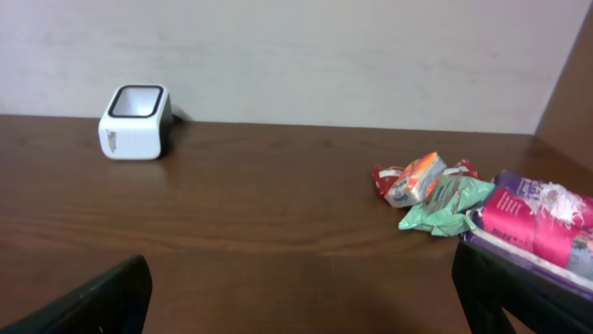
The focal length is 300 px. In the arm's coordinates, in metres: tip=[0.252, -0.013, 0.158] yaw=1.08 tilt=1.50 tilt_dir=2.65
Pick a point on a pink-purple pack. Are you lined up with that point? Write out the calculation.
Pink-purple pack: at (536, 223)
Where the gripper would land if lowered vertically: below the picture
Gap right in the picture ≈ 0.246 m
Gap up in the picture ≈ 0.169 m
Picture right, in the arm's axes = (cos(yaw), sin(yaw)) = (cos(1.08), sin(1.08)) = (0.471, 0.882)
Picture up, in the arm's axes = (-sin(yaw), cos(yaw)) = (-0.882, 0.471)
Move = gap right × picture right + gap up × picture up = 0.246 × (0.471, 0.882) + 0.169 × (-0.882, 0.471) = (-0.033, 0.297) m
Goal = tip + move = (0.252, -0.013) + (-0.033, 0.297) = (0.219, 0.284) m
Distance to move = √((-0.033)² + 0.297²) = 0.299 m
Lined up (within 0.02 m)? 0.299 ≥ 0.02, so no
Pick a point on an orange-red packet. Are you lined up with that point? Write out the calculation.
Orange-red packet: at (414, 178)
Where the gripper would land if lowered vertically: below the picture
Gap right in the picture ≈ 0.148 m
Gap up in the picture ≈ 0.243 m
Picture right, in the arm's axes = (cos(yaw), sin(yaw)) = (cos(1.08), sin(1.08)) = (0.471, 0.882)
Picture up, in the arm's axes = (-sin(yaw), cos(yaw)) = (-0.882, 0.471)
Move = gap right × picture right + gap up × picture up = 0.148 × (0.471, 0.882) + 0.243 × (-0.882, 0.471) = (-0.145, 0.245) m
Goal = tip + move = (0.252, -0.013) + (-0.145, 0.245) = (0.107, 0.232) m
Distance to move = √((-0.145)² + 0.245²) = 0.285 m
Lined up (within 0.02 m)? 0.285 ≥ 0.02, so no
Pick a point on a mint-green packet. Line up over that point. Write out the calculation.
Mint-green packet: at (447, 204)
Where the gripper would land if lowered vertically: below the picture
Gap right in the picture ≈ 0.177 m
Gap up in the picture ≈ 0.210 m
Picture right, in the arm's axes = (cos(yaw), sin(yaw)) = (cos(1.08), sin(1.08)) = (0.471, 0.882)
Picture up, in the arm's axes = (-sin(yaw), cos(yaw)) = (-0.882, 0.471)
Move = gap right × picture right + gap up × picture up = 0.177 × (0.471, 0.882) + 0.210 × (-0.882, 0.471) = (-0.102, 0.255) m
Goal = tip + move = (0.252, -0.013) + (-0.102, 0.255) = (0.150, 0.242) m
Distance to move = √((-0.102)² + 0.255²) = 0.275 m
Already lined up (within 0.02 m)? 0.275 ≥ 0.02, so no
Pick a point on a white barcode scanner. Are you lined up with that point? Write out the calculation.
White barcode scanner: at (136, 121)
Where the gripper would land if lowered vertically: below the picture
Gap right in the picture ≈ -0.233 m
Gap up in the picture ≈ 0.351 m
Picture right, in the arm's axes = (cos(yaw), sin(yaw)) = (cos(1.08), sin(1.08)) = (0.471, 0.882)
Picture up, in the arm's axes = (-sin(yaw), cos(yaw)) = (-0.882, 0.471)
Move = gap right × picture right + gap up × picture up = -0.233 × (0.471, 0.882) + 0.351 × (-0.882, 0.471) = (-0.419, -0.040) m
Goal = tip + move = (0.252, -0.013) + (-0.419, -0.040) = (-0.167, -0.053) m
Distance to move = √((-0.419)² + (-0.040)²) = 0.421 m
Lined up (within 0.02 m)? 0.421 ≥ 0.02, so no
